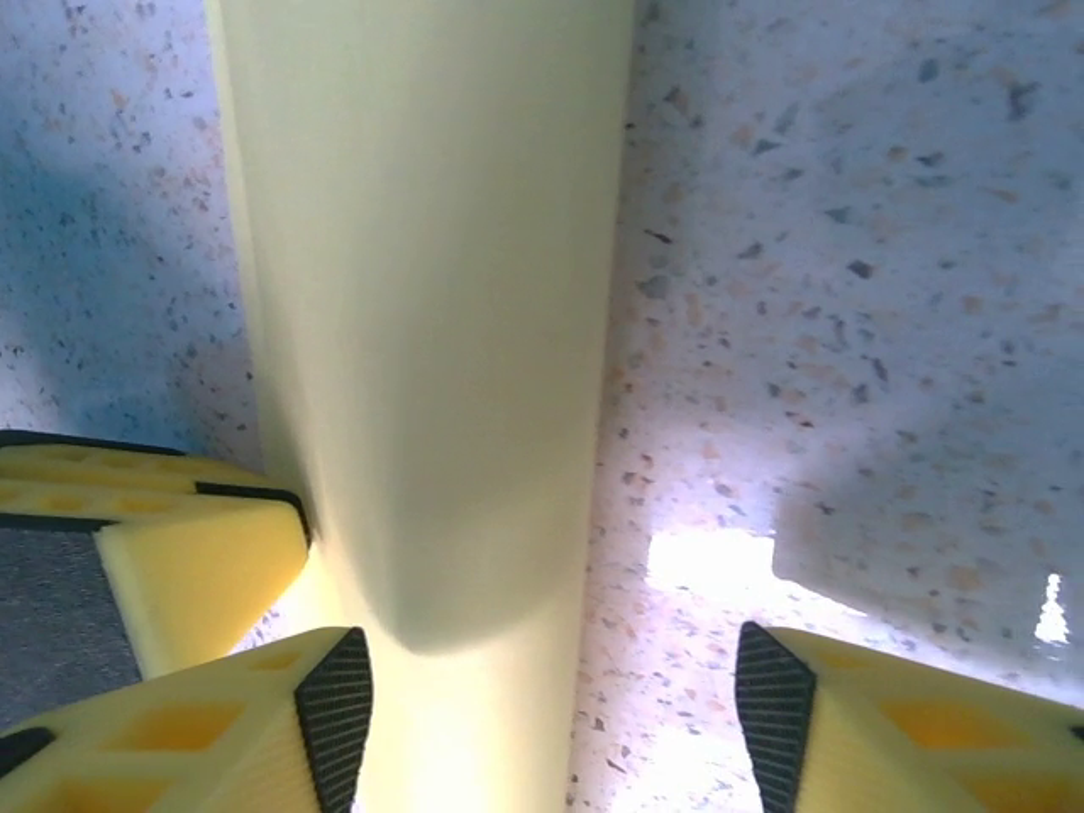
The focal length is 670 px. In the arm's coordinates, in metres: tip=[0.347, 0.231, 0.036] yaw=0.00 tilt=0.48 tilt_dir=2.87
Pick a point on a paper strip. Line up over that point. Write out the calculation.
Paper strip: at (441, 337)
Spot straight below the gripper: (624, 563)
Error right in the picture ≈ -0.018 m
Error up in the picture ≈ 0.044 m
Picture right, in the arm's axes = (cos(yaw), sin(yaw)) = (cos(0.00), sin(0.00)) = (1.000, 0.000)
Picture up, in the arm's axes = (-sin(yaw), cos(yaw)) = (0.000, 1.000)
Move = error right · picture right + error up · picture up = -0.018 · (1.000, 0.000) + 0.044 · (0.000, 1.000) = (-0.018, 0.044) m
Goal = tip + move = (0.347, 0.231) + (-0.018, 0.044) = (0.329, 0.275) m
Length of the move = √((-0.018)² + 0.044²) = 0.048 m
Lined up before moving (within 0.02 m)? 0.048 ≥ 0.02, so no
